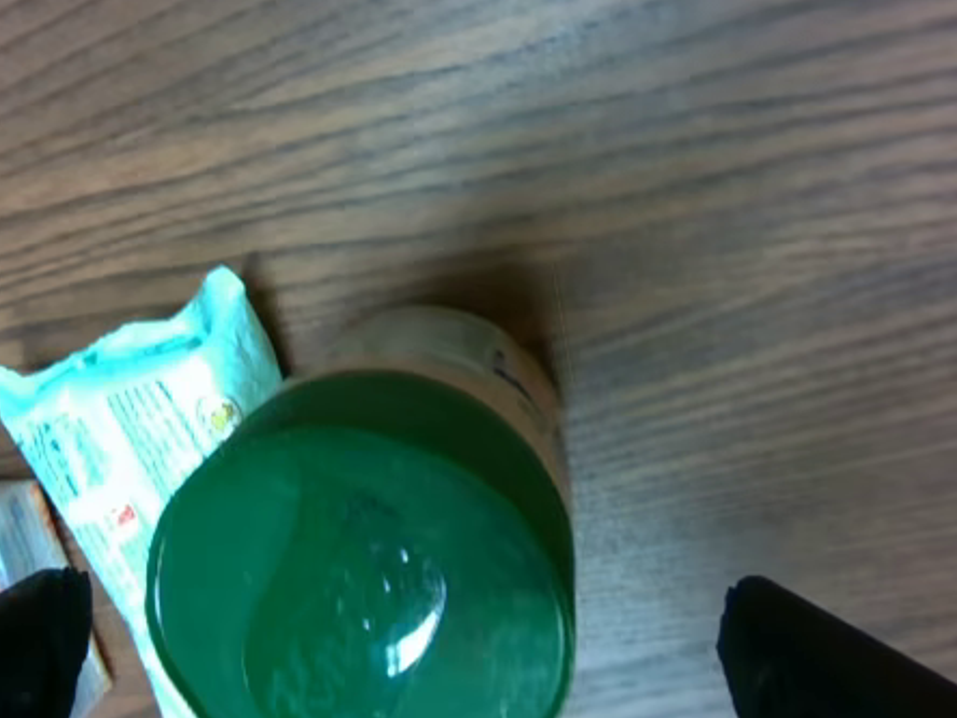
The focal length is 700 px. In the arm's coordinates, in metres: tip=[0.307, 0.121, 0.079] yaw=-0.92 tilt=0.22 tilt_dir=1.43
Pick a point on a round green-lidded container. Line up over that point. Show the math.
Round green-lidded container: at (363, 613)
Spot straight below the gripper: (411, 589)
Gap right in the picture ≈ -0.006 m
Gap up in the picture ≈ -0.005 m
Picture right, in the arm's axes = (cos(yaw), sin(yaw)) = (cos(-0.92), sin(-0.92)) = (0.606, -0.796)
Picture up, in the arm's axes = (-sin(yaw), cos(yaw)) = (0.796, 0.606)
Move = gap right × picture right + gap up × picture up = -0.006 × (0.606, -0.796) + (-0.005) × (0.796, 0.606) = (-0.008, 0.002) m
New position = tip + move = (0.307, 0.121) + (-0.008, 0.002) = (0.299, 0.123) m
Distance to move = √((-0.008)² + 0.002²) = 0.008 m
Lined up before the move (within 0.02 m)? 0.008 < 0.02, so yes
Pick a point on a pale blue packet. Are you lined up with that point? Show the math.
Pale blue packet: at (119, 417)
Spot straight below the gripper: (411, 589)
Gap right in the picture ≈ -0.081 m
Gap up in the picture ≈ -0.001 m
Picture right, in the arm's axes = (cos(yaw), sin(yaw)) = (cos(-0.92), sin(-0.92)) = (0.606, -0.796)
Picture up, in the arm's axes = (-sin(yaw), cos(yaw)) = (0.796, 0.606)
Move = gap right × picture right + gap up × picture up = -0.081 × (0.606, -0.796) + (-0.001) × (0.796, 0.606) = (-0.050, 0.064) m
New position = tip + move = (0.307, 0.121) + (-0.050, 0.064) = (0.257, 0.185) m
Distance to move = √((-0.050)² + 0.064²) = 0.081 m
Lined up (within 0.02 m)? 0.081 ≥ 0.02, so no
